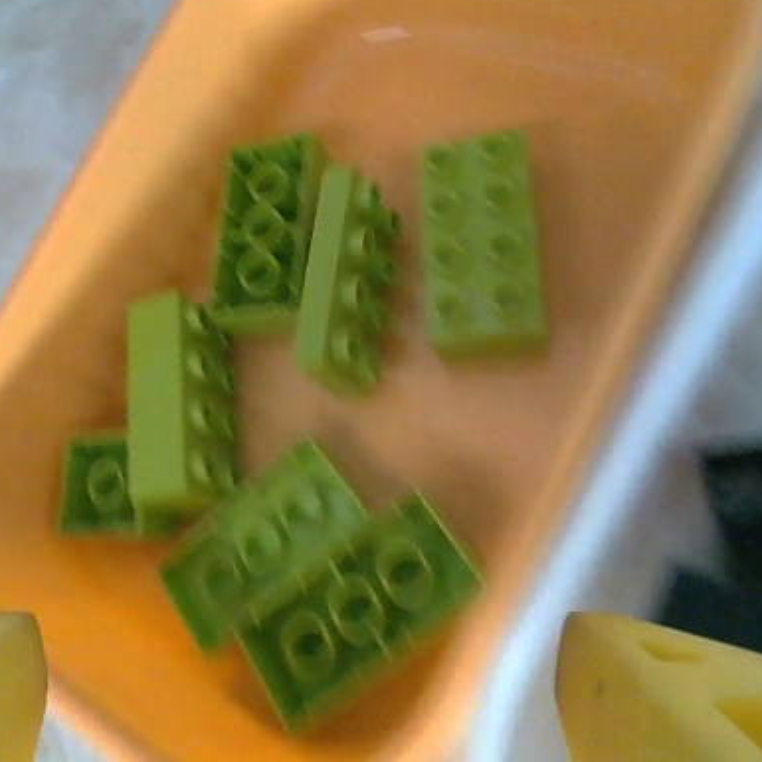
1. In image coordinates, must the orange-yellow bin located at column 386, row 14 move up or down to reach the lime green brick located at column 479, row 236?
down
2. Would a leftward move of the gripper carry it toward the orange-yellow bin located at column 386, row 14?
nope
3. To open up space between the gripper and the lime green brick located at column 479, row 236, which way should the gripper move sideways?
left
